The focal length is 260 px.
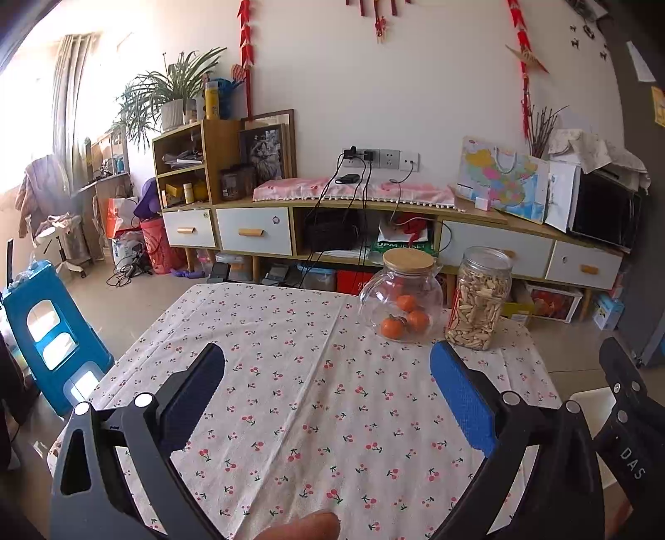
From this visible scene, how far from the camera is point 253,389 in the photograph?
324 millimetres

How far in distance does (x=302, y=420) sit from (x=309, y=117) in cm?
117.6

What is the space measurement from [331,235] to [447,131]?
683 mm

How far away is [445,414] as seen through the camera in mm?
272

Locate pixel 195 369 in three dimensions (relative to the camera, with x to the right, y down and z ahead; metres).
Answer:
(-0.049, 0.035, 0.082)

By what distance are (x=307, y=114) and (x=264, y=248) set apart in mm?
658

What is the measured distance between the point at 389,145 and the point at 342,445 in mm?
1093

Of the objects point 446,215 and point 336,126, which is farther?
point 336,126

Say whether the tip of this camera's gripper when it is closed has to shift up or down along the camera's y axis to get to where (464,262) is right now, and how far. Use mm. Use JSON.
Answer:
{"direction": "up", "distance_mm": 54}

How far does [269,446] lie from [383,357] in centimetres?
21.6

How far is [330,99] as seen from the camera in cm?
96.0

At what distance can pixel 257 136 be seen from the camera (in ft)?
3.630

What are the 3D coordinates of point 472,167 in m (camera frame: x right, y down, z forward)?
(0.608, -0.452, 0.882)

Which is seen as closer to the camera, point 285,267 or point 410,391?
point 410,391

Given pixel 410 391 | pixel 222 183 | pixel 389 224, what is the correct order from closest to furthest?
pixel 410 391 < pixel 389 224 < pixel 222 183

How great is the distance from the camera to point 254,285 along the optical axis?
1.885 feet

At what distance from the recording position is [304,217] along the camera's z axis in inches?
39.46

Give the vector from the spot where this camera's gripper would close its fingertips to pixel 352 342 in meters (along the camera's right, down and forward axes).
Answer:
(0.042, 0.076, 0.279)

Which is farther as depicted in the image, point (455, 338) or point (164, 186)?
point (164, 186)

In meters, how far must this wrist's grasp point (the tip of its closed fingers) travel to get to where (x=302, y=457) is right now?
0.202

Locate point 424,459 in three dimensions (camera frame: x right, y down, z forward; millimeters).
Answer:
(110, 211, 221)

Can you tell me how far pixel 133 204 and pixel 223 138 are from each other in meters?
1.041

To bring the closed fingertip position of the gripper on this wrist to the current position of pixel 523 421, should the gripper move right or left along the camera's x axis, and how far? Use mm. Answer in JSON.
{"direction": "right", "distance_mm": 60}

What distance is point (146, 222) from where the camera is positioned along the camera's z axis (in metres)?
1.243

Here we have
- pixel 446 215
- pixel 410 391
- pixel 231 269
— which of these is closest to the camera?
pixel 410 391

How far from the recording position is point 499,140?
2.655 feet

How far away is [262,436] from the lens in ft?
0.843
